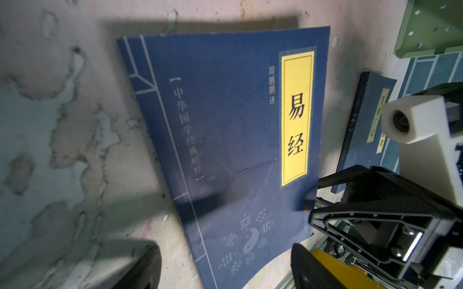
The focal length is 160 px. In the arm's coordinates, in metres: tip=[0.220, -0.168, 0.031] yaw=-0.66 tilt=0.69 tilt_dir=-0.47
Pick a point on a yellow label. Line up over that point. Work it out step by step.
Yellow label: at (296, 63)
Going straight down, the gripper lands at: (210, 237)
Offset right in the picture ~ 0.059 m
Offset up in the picture ~ 0.097 m
Picture right, in the arm's axes = (cos(yaw), sin(yaw)) = (cos(-0.66), sin(-0.66)) = (0.790, -0.613)
Picture up, in the arm's axes = (-sin(yaw), cos(yaw)) = (0.613, 0.790)
Move = offset right * picture right + offset up * picture up = 0.059 * (0.790, -0.613) + 0.097 * (0.613, 0.790) = (0.106, 0.040) m
Goal = tip + move = (0.220, -0.168) + (0.106, 0.040) = (0.326, -0.128) m
Distance to move = sqrt(0.106**2 + 0.040**2) = 0.113 m
Lined up already (within 0.02 m)? 0.113 >= 0.02, so no
